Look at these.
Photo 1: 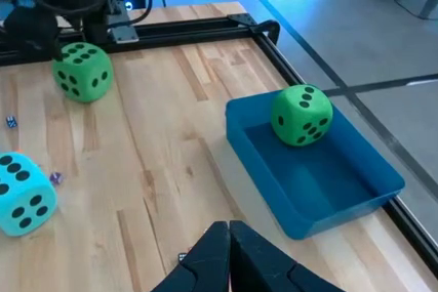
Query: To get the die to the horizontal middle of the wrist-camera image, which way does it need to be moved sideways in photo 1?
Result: Left.
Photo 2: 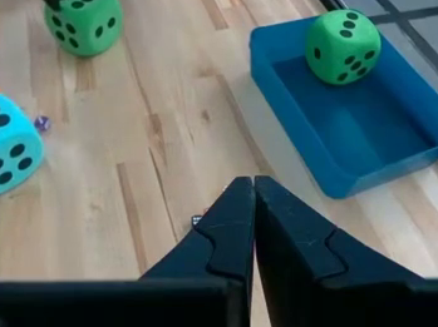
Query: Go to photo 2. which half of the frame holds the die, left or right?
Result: Right.
